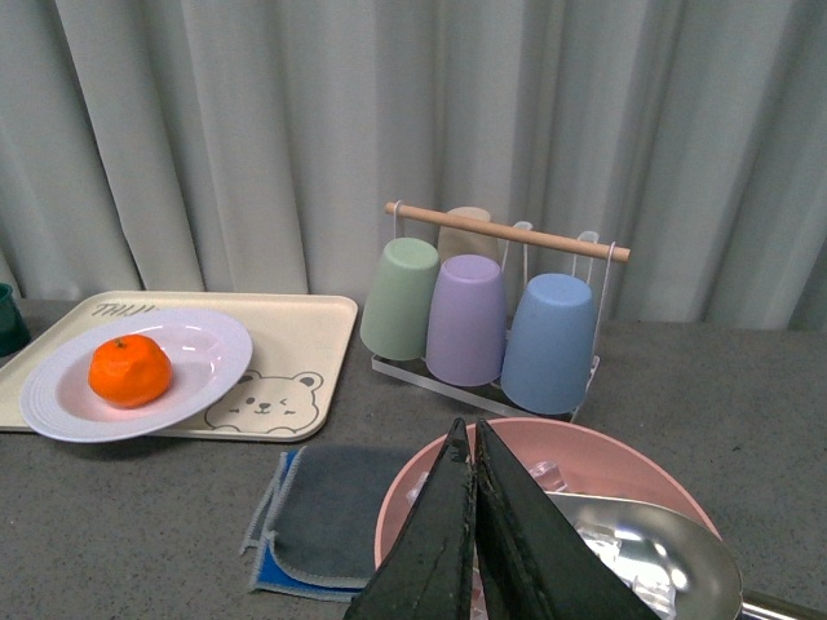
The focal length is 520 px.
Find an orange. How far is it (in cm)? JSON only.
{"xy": [131, 368], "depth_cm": 50.6}
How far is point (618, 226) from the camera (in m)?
0.656
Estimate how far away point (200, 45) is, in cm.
52.6
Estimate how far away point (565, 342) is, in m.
0.417
